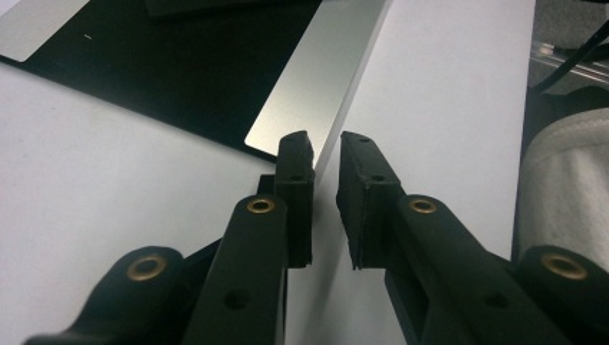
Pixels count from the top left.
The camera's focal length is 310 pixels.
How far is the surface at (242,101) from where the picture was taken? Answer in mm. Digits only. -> 133
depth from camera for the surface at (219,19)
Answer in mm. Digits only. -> 153
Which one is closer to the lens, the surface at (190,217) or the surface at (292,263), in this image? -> surface at (292,263)
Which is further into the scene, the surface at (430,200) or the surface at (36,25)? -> surface at (36,25)
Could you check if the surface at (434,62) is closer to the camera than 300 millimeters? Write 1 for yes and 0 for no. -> 1
